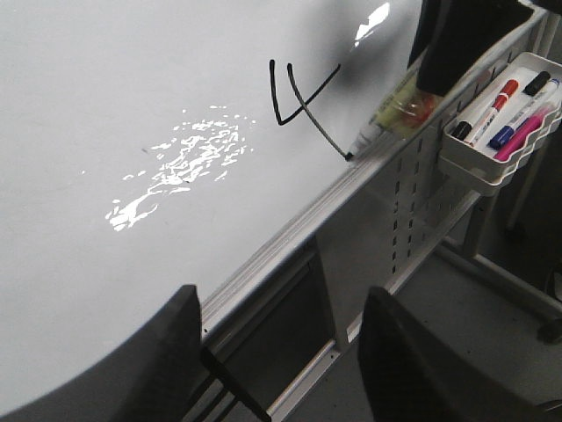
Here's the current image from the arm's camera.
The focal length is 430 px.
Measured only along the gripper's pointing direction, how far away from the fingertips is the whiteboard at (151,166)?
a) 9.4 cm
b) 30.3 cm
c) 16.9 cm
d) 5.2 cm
c) 16.9 cm
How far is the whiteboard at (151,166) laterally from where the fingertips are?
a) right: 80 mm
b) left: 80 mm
b) left: 80 mm
